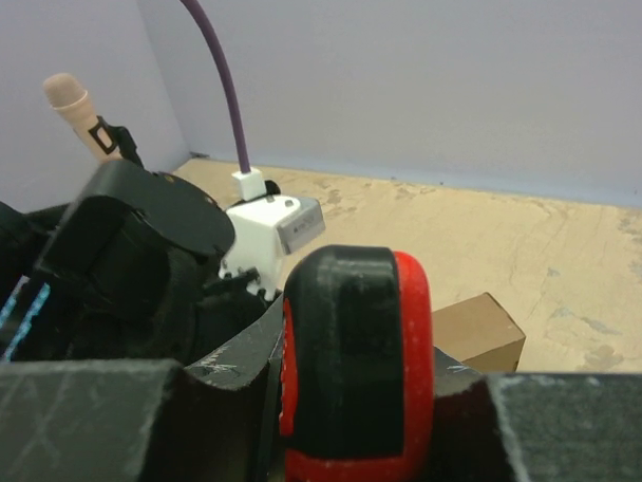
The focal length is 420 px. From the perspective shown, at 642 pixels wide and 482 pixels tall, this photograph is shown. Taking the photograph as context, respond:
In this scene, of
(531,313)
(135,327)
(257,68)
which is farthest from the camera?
(257,68)

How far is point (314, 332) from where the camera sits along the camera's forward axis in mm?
61

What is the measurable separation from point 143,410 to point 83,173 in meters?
0.882

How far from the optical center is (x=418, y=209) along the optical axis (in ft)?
2.277

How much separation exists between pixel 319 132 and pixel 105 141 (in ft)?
1.250

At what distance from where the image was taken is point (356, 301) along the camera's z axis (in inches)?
2.37

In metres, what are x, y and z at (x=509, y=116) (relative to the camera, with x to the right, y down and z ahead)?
(0.298, -0.196, 0.644)

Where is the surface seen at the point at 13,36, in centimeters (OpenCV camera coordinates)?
(-47.2, -31.4, 65.2)

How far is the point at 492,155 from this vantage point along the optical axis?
2.281 feet

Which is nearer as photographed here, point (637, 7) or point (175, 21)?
point (637, 7)

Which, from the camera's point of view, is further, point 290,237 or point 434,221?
point 434,221

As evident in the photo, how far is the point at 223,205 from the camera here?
789mm

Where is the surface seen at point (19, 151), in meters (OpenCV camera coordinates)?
(-0.490, -0.145, 0.687)

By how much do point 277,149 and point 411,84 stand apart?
12.90 inches

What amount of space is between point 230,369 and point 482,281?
1.729 feet

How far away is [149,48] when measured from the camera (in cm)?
86.7

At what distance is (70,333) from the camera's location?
0.203m

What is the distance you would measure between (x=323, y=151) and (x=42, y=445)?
2.742 ft

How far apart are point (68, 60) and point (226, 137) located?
31.8 centimetres

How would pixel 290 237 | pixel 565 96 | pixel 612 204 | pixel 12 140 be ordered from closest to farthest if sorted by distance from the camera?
pixel 290 237, pixel 565 96, pixel 612 204, pixel 12 140

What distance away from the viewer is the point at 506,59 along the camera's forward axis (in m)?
0.596

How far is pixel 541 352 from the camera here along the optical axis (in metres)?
0.453

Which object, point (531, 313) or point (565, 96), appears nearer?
point (531, 313)
